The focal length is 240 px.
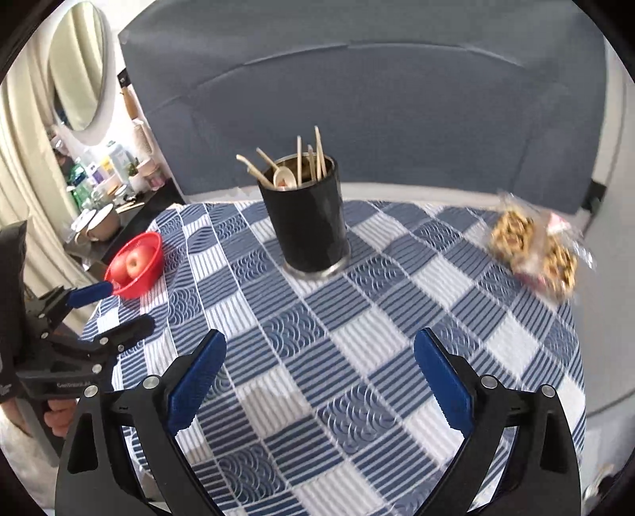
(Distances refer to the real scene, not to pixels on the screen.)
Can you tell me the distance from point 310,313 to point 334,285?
0.189 ft

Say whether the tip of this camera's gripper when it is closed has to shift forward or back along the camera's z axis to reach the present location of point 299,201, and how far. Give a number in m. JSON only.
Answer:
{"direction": "forward", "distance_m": 0.149}

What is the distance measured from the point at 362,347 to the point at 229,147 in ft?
1.75

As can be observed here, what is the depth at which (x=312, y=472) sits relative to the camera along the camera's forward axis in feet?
0.65

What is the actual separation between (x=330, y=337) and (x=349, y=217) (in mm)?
247

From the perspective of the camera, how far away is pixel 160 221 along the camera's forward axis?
586mm

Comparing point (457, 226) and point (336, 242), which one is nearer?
point (336, 242)

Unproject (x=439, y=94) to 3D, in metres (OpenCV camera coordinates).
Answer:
(0.221, -0.304, 0.318)

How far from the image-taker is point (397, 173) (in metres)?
0.48

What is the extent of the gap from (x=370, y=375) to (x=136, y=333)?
250mm

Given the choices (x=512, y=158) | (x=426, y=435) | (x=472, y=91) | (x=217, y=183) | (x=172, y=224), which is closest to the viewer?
(x=426, y=435)

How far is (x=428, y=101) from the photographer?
33.7 cm

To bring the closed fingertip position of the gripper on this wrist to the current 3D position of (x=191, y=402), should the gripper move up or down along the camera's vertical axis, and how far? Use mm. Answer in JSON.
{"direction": "down", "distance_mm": 18}

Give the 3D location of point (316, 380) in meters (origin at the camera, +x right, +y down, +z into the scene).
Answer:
(-0.001, 0.143, 0.276)

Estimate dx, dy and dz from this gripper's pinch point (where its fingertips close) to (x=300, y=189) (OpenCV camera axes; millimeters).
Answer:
(-20, -121, 138)

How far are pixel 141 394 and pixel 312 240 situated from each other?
285mm

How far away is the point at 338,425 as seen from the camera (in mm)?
234

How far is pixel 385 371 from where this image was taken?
268 millimetres

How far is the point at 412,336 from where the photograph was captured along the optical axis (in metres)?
0.29

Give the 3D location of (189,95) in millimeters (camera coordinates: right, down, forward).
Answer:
(-306, -405, 421)

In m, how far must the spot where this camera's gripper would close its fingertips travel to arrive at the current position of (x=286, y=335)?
0.21

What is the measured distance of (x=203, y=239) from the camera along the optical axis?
50.0cm

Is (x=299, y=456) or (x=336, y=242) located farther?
(x=336, y=242)

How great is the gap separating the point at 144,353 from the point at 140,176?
56.3 centimetres

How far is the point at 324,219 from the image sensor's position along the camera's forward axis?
1.011 feet

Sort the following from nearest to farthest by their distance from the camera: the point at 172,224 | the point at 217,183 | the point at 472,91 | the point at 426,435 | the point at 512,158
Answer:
the point at 426,435 → the point at 472,91 → the point at 512,158 → the point at 172,224 → the point at 217,183

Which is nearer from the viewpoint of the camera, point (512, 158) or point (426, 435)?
point (426, 435)
